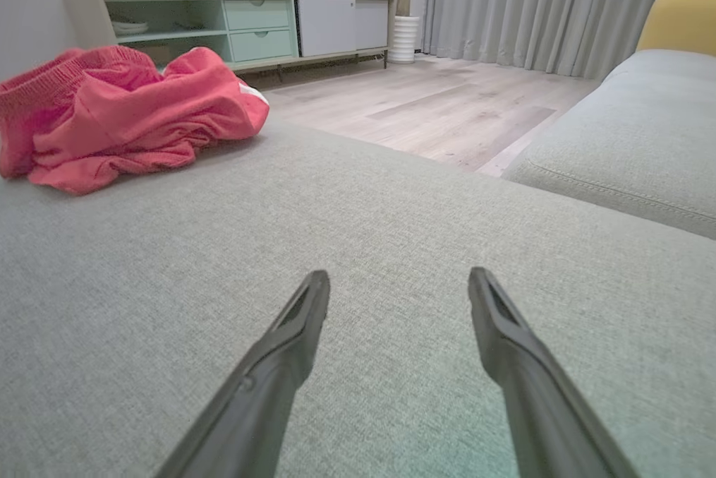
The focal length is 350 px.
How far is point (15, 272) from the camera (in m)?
0.20
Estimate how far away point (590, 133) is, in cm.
52.5
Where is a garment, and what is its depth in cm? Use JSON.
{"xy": [99, 118], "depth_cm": 25.5}
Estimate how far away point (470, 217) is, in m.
0.25
